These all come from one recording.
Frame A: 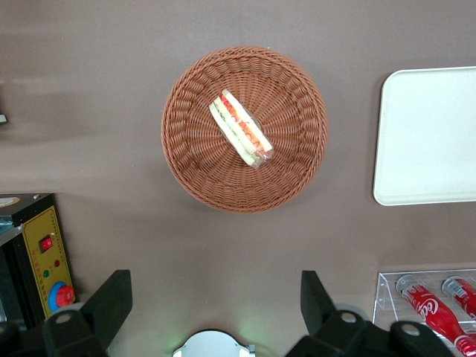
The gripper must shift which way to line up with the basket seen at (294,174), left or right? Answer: Right.
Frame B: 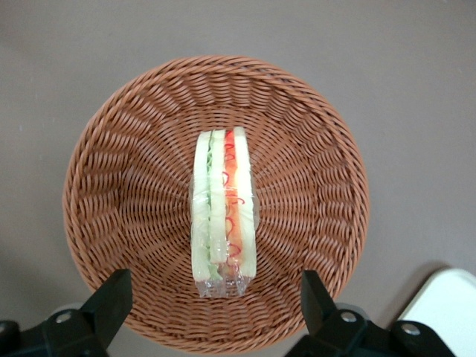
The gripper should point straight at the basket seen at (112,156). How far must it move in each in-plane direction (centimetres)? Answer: Left: 11.5 centimeters, up: 5.6 centimeters.
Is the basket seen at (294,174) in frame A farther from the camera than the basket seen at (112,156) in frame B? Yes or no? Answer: Yes.
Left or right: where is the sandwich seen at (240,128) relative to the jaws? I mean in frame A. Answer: Right.
